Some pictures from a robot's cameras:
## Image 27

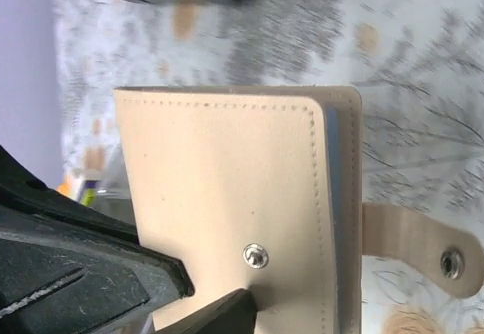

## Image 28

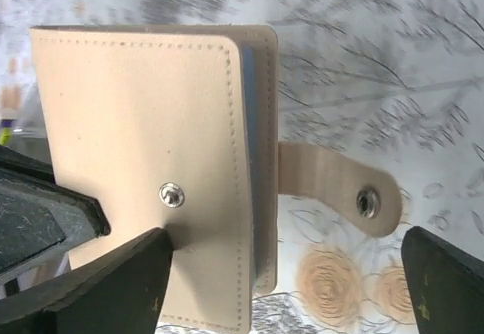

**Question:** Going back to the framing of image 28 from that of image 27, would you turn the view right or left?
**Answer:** Right

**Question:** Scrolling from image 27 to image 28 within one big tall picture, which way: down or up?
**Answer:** Down

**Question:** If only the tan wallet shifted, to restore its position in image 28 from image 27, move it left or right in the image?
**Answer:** Left

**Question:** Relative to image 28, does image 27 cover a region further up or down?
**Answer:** Up

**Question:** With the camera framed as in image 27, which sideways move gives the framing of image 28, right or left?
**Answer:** Right

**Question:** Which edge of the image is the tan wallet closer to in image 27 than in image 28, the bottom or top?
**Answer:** Bottom

